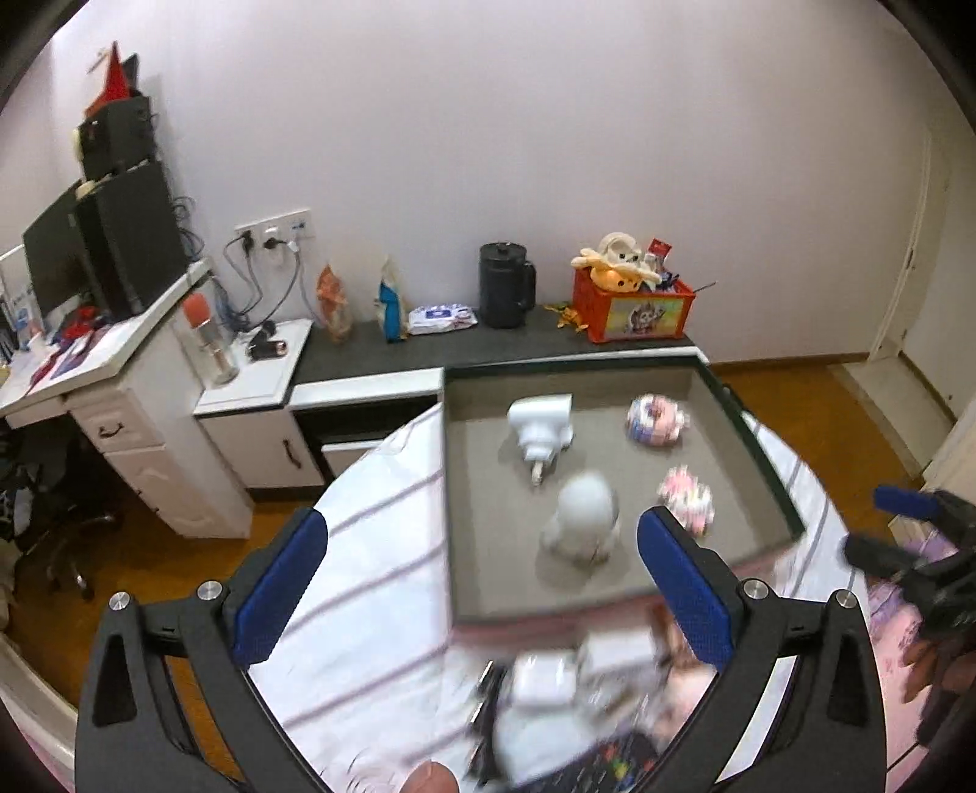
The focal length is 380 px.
> Is the black kettle more than 9.9 cm in width? Answer yes or no.
yes
> Is the grey tray at pixel column 610, row 379 farther from the camera than the low dark-topped cabinet at pixel column 464, row 342? Answer farther if so, closer if not.
closer
> Depth from the camera, the grey tray at pixel column 610, row 379 as reference: is the black kettle farther or closer?
farther
